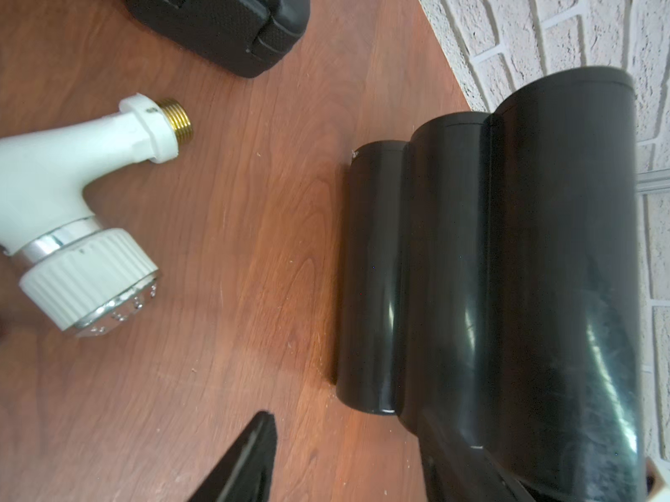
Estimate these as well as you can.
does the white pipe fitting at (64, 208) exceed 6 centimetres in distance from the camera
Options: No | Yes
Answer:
Yes
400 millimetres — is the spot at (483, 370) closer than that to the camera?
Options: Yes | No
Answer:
Yes
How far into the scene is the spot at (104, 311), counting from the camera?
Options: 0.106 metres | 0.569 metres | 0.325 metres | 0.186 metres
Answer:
0.106 metres
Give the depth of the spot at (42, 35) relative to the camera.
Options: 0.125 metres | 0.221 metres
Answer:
0.125 metres
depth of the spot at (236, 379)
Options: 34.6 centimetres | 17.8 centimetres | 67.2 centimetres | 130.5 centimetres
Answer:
17.8 centimetres
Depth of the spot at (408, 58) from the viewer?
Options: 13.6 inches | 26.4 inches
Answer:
13.6 inches
